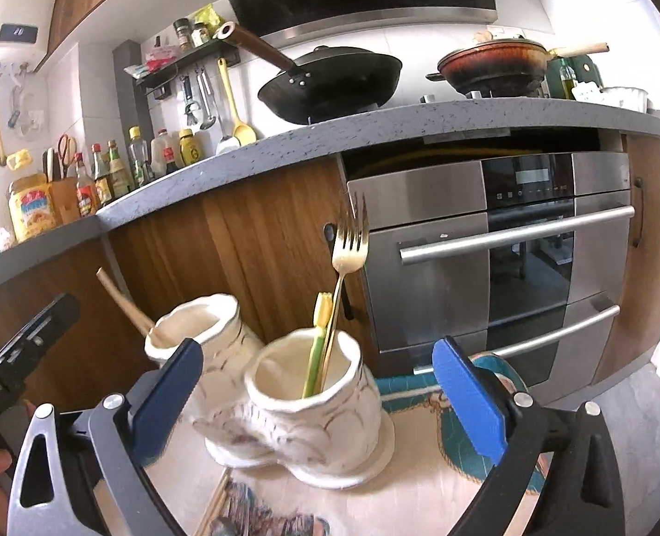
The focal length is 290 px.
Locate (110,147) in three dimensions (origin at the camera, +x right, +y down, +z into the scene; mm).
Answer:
(-739, -408, 687)

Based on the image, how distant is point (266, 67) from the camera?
0.800 meters

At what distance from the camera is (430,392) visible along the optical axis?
0.265 m

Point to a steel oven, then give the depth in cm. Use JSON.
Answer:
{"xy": [504, 255], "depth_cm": 40.1}

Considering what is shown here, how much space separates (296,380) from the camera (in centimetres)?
21.5

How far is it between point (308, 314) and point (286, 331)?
0.056 m

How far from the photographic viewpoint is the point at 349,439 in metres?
0.164

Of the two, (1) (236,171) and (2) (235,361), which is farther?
(1) (236,171)

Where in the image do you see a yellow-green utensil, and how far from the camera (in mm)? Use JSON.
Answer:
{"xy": [320, 343], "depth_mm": 206}

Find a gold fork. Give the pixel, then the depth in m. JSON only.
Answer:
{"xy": [352, 246], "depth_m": 0.215}

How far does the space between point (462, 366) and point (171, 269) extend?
50.1 centimetres

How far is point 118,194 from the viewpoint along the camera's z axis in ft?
2.279

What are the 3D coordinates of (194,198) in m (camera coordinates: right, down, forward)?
(-0.213, -0.110, 0.406)

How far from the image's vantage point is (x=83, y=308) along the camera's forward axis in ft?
1.224

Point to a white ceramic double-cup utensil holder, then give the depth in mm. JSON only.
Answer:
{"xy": [309, 418], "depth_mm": 154}

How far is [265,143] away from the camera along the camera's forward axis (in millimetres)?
343

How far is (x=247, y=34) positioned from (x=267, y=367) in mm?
439

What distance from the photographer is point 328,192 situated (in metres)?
0.391

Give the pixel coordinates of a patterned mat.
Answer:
(411, 506)

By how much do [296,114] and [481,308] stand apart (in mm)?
561

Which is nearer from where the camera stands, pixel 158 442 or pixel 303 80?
pixel 158 442
